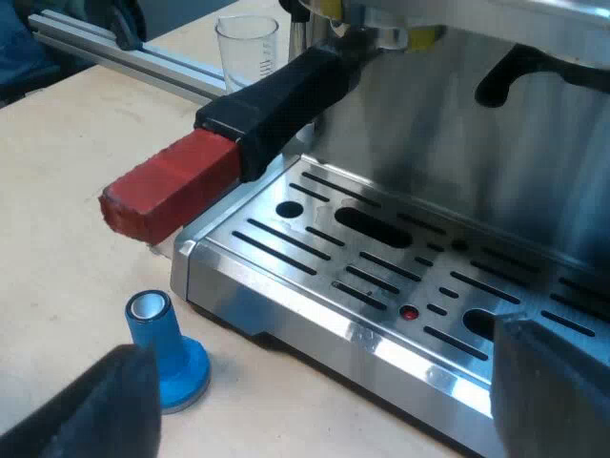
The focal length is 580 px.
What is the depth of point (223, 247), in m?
0.372
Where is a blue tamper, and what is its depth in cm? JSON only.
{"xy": [183, 363], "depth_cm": 34.8}
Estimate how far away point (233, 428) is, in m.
0.340
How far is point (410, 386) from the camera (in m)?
0.308
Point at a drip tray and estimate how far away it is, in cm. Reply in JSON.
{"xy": [355, 253], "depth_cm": 36.6}
